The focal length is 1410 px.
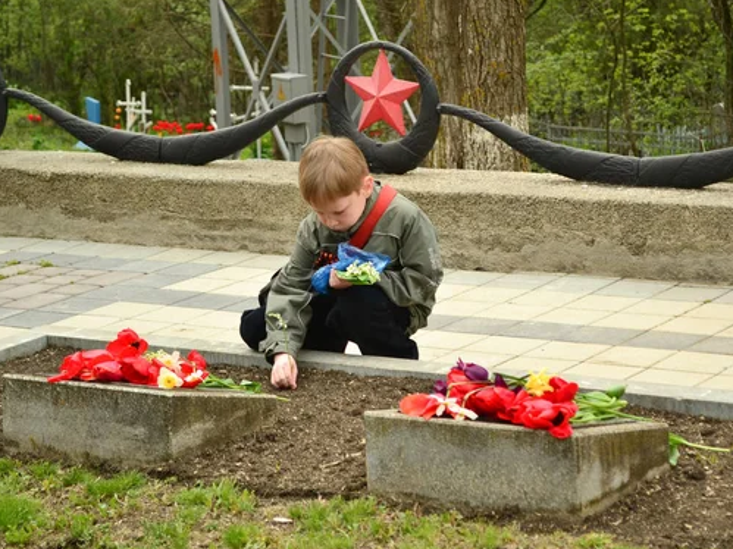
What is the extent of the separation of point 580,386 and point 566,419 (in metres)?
0.95

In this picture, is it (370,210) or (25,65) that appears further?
(25,65)

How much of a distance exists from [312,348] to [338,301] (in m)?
0.36

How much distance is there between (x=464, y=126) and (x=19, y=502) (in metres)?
7.41

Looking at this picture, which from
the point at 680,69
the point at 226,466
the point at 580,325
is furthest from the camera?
the point at 680,69

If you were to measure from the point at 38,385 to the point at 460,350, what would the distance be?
2362 millimetres

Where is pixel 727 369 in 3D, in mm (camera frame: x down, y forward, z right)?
(404, 6029, 1540)

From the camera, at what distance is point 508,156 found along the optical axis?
37.0ft

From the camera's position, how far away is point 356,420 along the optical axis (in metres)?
4.82

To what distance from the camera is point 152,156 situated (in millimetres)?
9702

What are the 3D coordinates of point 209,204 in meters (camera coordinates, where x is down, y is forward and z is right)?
(-0.45, 9.14, -1.02)

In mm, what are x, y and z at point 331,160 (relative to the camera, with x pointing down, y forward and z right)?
(-395, 4892, -122)

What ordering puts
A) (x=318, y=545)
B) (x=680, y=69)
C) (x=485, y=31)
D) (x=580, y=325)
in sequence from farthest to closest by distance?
(x=680, y=69), (x=485, y=31), (x=580, y=325), (x=318, y=545)

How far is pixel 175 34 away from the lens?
26652 millimetres

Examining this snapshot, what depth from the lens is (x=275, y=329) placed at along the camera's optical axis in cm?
529

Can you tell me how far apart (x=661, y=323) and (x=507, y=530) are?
130 inches

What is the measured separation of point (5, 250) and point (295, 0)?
22.3 ft

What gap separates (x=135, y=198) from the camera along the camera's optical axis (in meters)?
9.36

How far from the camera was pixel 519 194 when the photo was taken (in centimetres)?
813

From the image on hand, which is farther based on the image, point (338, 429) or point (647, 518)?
point (338, 429)

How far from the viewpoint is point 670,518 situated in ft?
12.8

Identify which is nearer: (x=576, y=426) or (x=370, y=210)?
(x=576, y=426)

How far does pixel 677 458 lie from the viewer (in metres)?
4.28
